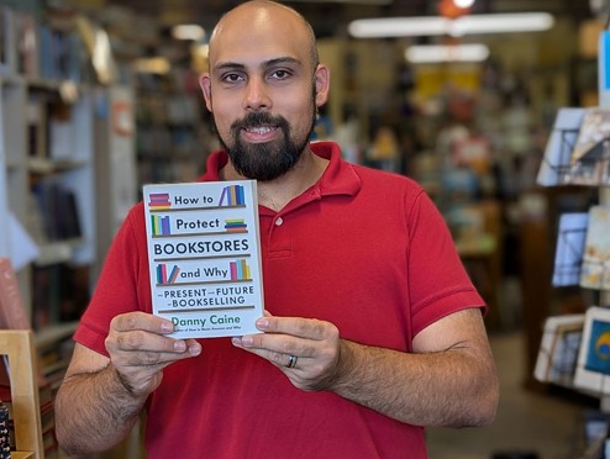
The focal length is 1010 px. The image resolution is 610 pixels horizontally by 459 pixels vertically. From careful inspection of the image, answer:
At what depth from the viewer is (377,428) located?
2.02 metres

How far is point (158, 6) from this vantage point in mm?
12524

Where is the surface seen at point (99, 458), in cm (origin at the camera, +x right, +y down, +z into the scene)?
(-103, 115, 512)

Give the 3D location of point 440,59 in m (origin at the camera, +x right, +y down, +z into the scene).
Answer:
(2.05, -2.57, 15.26)

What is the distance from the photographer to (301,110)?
2011 mm

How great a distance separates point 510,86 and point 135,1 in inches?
224

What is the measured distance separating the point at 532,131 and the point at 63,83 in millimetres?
10580

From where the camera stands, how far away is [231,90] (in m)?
2.01

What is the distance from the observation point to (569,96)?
12747 mm

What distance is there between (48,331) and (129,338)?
3280mm

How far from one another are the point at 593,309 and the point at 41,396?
66.6 inches

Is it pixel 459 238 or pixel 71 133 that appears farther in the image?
pixel 459 238

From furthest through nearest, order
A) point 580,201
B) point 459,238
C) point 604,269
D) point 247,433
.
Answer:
point 459,238 > point 580,201 > point 604,269 > point 247,433

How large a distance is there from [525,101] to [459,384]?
43.6ft

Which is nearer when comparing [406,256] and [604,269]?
[406,256]

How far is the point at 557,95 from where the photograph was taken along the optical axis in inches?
591

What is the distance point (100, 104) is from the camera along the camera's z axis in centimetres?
527

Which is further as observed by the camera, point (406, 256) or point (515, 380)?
point (515, 380)

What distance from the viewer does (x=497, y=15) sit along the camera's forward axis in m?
12.4

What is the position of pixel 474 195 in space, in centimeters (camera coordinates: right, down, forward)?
(203, -41, 1215)

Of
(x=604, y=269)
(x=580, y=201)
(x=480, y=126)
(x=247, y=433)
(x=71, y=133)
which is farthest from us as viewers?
(x=480, y=126)

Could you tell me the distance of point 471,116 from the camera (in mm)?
14000

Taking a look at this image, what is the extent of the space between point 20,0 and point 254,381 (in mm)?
4313
